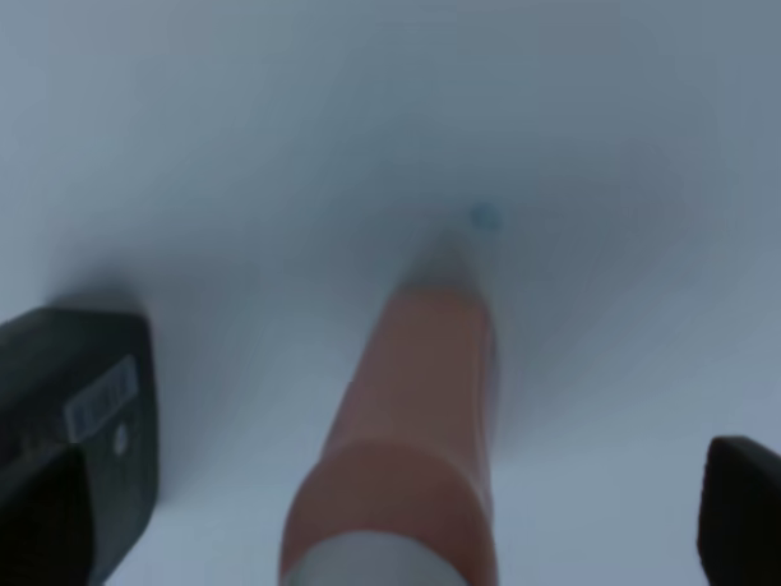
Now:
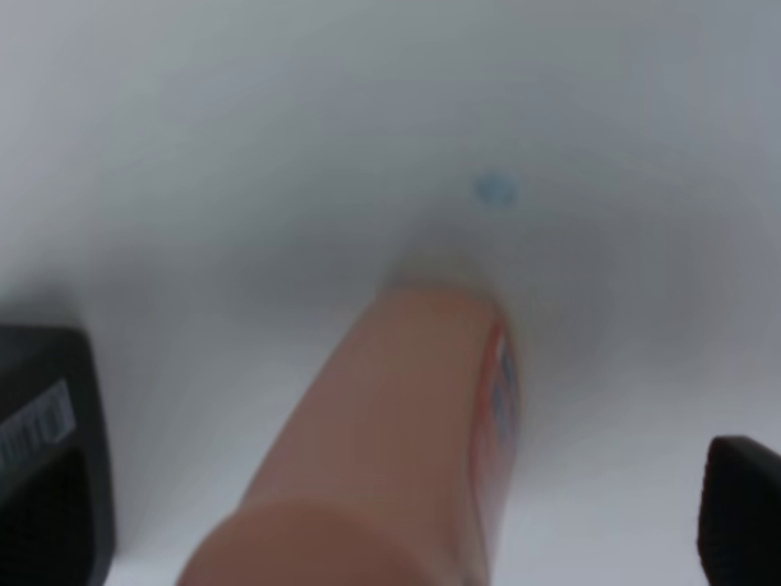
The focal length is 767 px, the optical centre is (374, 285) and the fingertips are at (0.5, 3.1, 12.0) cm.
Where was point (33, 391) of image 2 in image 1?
[111, 362]
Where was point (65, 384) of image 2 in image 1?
[133, 359]
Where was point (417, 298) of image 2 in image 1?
[423, 297]
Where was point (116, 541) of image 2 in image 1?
[159, 491]
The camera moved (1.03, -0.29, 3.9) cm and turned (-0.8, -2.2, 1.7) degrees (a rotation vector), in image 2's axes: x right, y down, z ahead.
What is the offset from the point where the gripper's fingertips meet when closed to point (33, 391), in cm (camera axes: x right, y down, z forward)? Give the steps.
Match in image 1: (111, 362)
Lens distortion: small
Corrected for the turn = (111, 362) rotated by (0.8, 2.2, -1.7) degrees = (146, 358)
Shift in x = 146 - 33 = 113 px
Pixels from centre = 146 - 374 = -228 px
Depth = (focal length · move right - pixels from centre · move ahead) / shift = (767 · 1.03 - (-228) · 3.9) / 113 = (790.01 - (-889.2)) / 113 = 1679.21 / 113 = 14.9 cm
Right of the camera = (x - centre x) · depth / focal length = (33 - 374) · 14.9 / 767 = -6.6 cm
Down from the camera = (y - centre y) · depth / focal length = (391 - 285) · 14.9 / 767 = 2.1 cm
From the fingertips = (right, down, depth) - fingertips = (-6.6, 2.1, 14.9) - (0.5, 3.1, 12.0) = (-7.1, -1.0, 2.9) cm
If I closed now, would that point be between the fingertips? no
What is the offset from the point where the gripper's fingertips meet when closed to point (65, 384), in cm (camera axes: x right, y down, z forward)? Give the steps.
Match in image 1: (133, 359)
Lens distortion: small
Corrected for the turn = (133, 359) rotated by (0.8, 2.2, -1.7) degrees = (167, 354)
Shift in x = 167 - 65 = 102 px
Pixels from centre = 167 - 374 = -207 px
Depth = (focal length · move right - pixels from centre · move ahead) / shift = (767 · 1.03 - (-207) · 3.9) / 102 = (790.01 - (-807.3)) / 102 = 1597.31 / 102 = 15.7 cm
Right of the camera = (x - centre x) · depth / focal length = (65 - 374) · 15.7 / 767 = -6.3 cm
Down from the camera = (y - centre y) · depth / focal length = (384 - 285) · 15.7 / 767 = 2.0 cm
From the fingertips = (right, down, depth) - fingertips = (-6.3, 2.0, 15.7) - (0.5, 3.1, 12.0) = (-6.8, -1.1, 3.7) cm
If I closed now, would that point be between the fingertips? no
